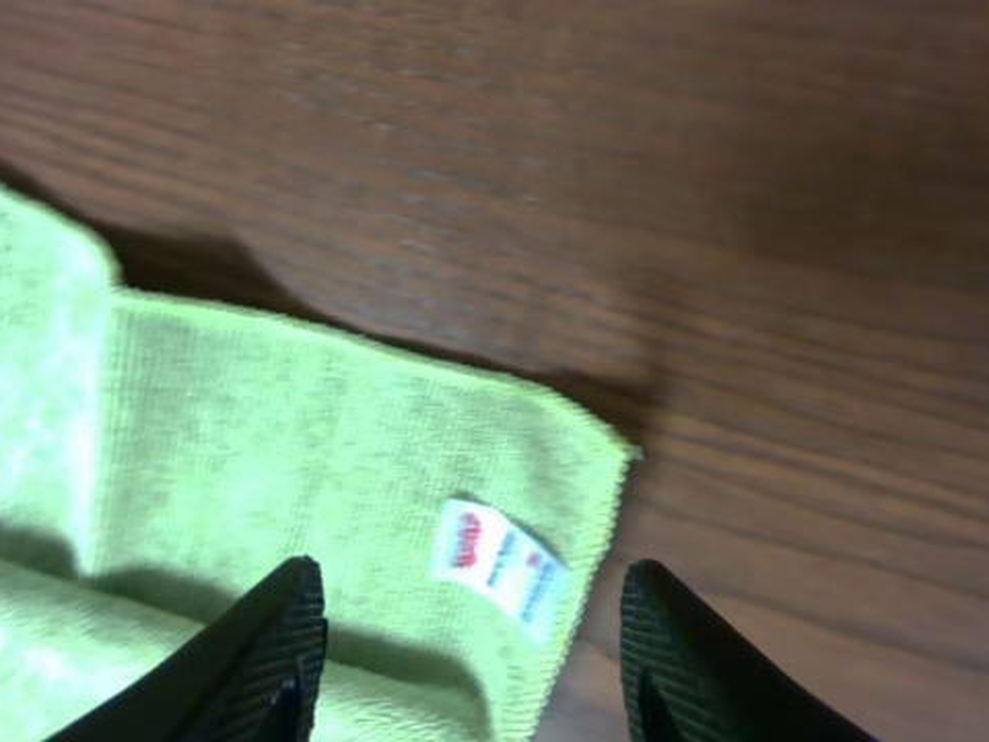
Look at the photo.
I'm trying to figure out the layout here. Is the cloth at (95, 442) on the left or the right of the white tag at (489, 557) in the photo?
Left.

In the image, should the cloth at (95, 442) move up or down to reach the white tag at (489, 557)?
Down.

